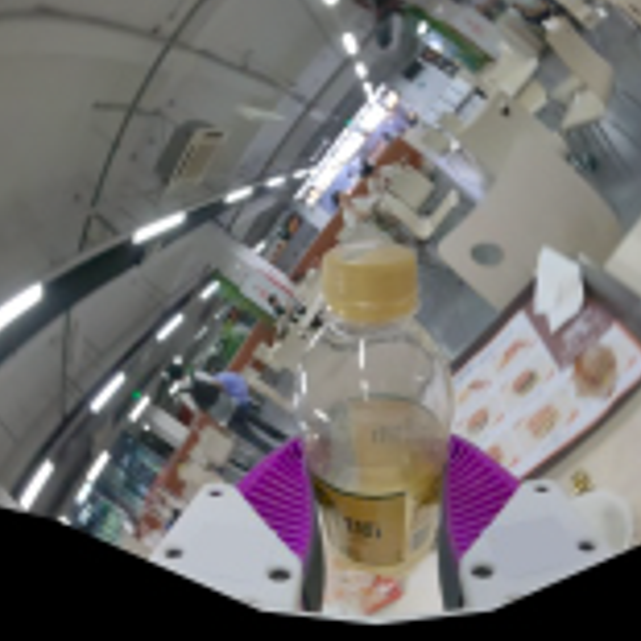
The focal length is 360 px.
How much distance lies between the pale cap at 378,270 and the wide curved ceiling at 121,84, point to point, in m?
Straight line: 3.93 m.
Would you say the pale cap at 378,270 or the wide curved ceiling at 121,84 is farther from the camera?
The wide curved ceiling sits farther back.
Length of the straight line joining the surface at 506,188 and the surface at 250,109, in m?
~3.34 m
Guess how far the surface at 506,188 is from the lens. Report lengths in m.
Roughly 0.60 m from the viewpoint.
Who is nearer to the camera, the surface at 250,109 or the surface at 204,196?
The surface at 250,109 sits closer.
